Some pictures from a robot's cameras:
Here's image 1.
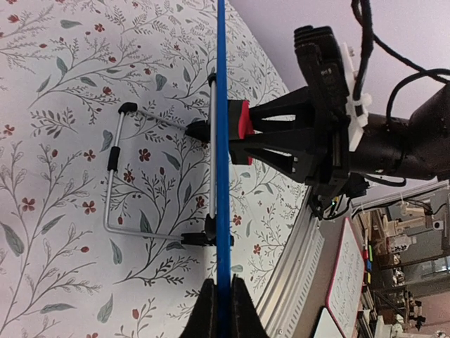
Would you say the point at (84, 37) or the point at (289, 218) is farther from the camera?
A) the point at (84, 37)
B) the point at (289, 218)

B

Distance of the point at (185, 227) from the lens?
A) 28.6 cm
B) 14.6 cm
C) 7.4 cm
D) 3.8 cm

A

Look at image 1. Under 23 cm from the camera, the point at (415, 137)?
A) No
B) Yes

B

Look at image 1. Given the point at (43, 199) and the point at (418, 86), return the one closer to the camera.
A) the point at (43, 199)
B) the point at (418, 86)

A

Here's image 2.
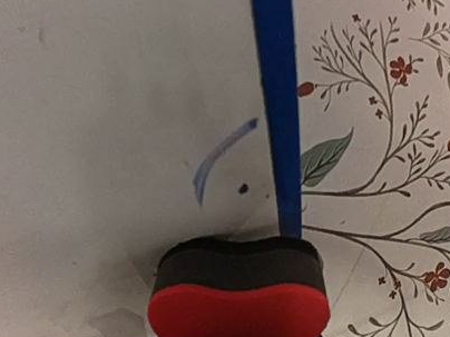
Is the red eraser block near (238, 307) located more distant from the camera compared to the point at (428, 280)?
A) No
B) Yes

A

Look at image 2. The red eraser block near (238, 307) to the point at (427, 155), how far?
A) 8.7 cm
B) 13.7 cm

B

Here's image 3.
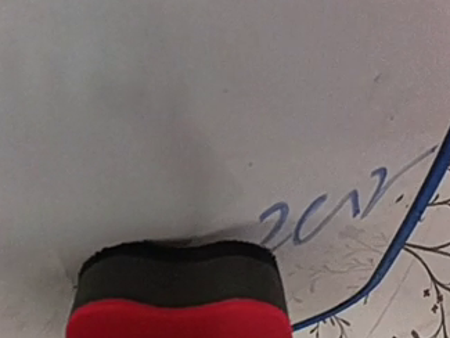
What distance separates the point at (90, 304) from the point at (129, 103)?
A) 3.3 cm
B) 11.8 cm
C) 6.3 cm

A

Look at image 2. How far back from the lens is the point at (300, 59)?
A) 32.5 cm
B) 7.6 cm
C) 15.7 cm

C

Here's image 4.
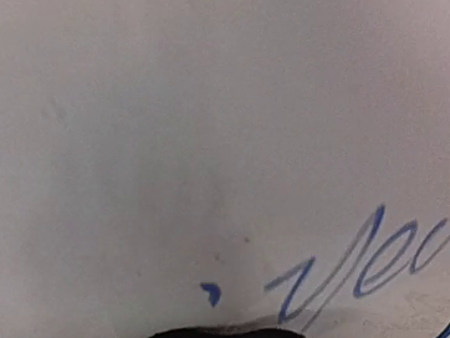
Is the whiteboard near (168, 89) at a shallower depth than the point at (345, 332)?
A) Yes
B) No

A

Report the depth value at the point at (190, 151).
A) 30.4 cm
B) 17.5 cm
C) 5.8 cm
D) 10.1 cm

C

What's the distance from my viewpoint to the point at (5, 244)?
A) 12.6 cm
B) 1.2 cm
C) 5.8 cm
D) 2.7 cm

C

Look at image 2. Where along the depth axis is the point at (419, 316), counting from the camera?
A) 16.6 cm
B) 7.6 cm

A

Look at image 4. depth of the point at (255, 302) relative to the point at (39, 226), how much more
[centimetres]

2.1 cm

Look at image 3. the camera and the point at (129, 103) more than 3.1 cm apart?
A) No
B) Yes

B

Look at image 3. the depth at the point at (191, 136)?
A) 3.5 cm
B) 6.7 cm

B

